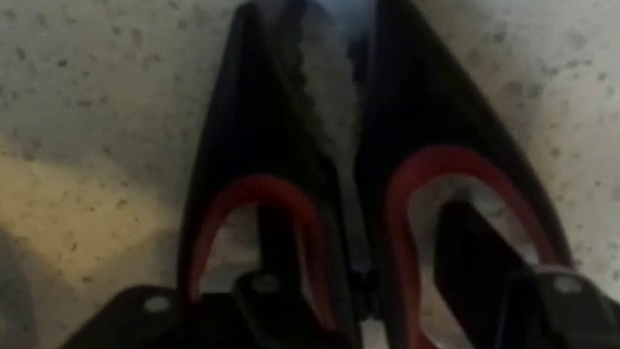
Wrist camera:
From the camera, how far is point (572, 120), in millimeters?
about 160 millimeters

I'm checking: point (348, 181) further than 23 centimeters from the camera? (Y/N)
N

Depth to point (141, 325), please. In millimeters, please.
about 110 millimeters

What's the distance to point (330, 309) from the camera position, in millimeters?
about 161 millimeters

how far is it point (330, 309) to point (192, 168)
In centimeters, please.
about 4.4 centimeters

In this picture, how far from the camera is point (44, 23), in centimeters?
about 14.7 centimeters

